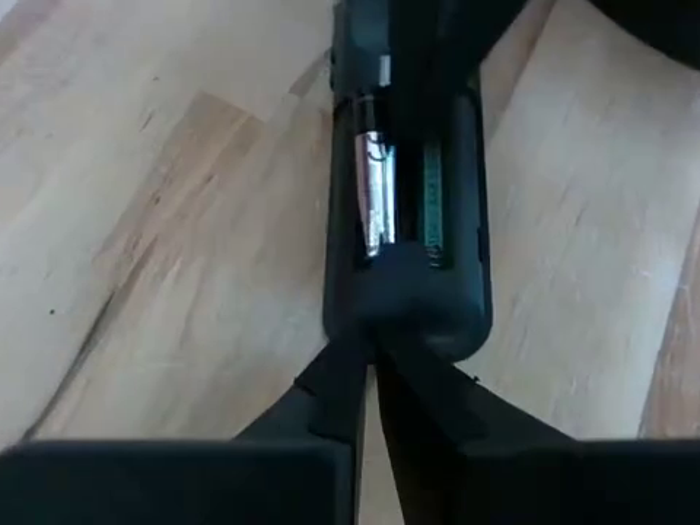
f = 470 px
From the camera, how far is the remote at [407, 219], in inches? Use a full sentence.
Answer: The distance between the lens and the remote at [407, 219] is 4.6 inches.
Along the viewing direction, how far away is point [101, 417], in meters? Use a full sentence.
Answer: In camera coordinates, point [101, 417] has a depth of 0.110 meters.
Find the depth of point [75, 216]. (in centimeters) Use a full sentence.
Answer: The camera is separated from point [75, 216] by 12.5 centimeters.
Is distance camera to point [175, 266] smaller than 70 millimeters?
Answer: nope
